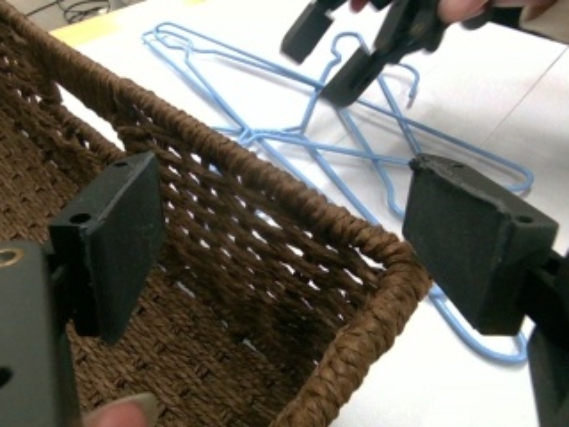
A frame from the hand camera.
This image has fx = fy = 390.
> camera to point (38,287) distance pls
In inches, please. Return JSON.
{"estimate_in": 2.5}
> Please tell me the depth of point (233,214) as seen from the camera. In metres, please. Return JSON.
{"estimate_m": 0.151}
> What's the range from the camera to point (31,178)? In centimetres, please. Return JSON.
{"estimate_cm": 26.3}
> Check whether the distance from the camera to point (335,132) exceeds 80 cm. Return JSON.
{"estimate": false}
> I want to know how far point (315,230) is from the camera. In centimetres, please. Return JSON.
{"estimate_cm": 12.5}
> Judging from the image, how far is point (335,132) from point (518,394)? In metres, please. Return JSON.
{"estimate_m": 0.225}
